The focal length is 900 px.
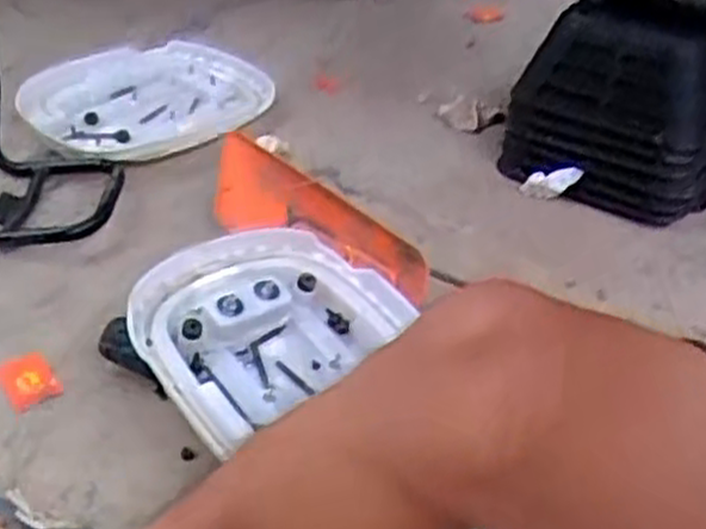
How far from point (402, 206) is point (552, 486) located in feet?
2.904

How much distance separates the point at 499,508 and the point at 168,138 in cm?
96.9

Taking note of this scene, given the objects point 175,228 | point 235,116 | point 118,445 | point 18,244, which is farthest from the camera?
point 235,116

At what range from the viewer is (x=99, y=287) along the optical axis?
3.353ft

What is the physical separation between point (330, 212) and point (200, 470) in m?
0.399

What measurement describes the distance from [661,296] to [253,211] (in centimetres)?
51.5

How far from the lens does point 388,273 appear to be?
1.014 m

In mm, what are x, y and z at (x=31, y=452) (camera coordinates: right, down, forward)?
(-291, 170, 808)

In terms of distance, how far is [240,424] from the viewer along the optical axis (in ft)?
2.608

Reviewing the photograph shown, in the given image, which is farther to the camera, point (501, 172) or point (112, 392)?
point (501, 172)

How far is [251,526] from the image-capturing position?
0.508 metres

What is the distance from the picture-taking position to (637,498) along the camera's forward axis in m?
0.376

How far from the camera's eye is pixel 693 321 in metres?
1.098

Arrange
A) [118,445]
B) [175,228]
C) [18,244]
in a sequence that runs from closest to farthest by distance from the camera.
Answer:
[118,445]
[18,244]
[175,228]

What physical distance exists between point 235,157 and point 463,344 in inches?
30.10

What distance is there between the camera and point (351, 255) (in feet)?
3.410

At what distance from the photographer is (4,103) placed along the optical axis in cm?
119.4

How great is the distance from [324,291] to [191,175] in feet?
1.131

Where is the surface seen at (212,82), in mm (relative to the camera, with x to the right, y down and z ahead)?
(-221, -287, 1418)

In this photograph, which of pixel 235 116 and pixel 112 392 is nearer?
pixel 112 392

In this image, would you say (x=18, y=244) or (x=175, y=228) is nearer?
(x=18, y=244)

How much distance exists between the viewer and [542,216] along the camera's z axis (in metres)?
1.205

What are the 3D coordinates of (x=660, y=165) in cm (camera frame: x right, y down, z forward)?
(38.7, -12.6, 115.2)
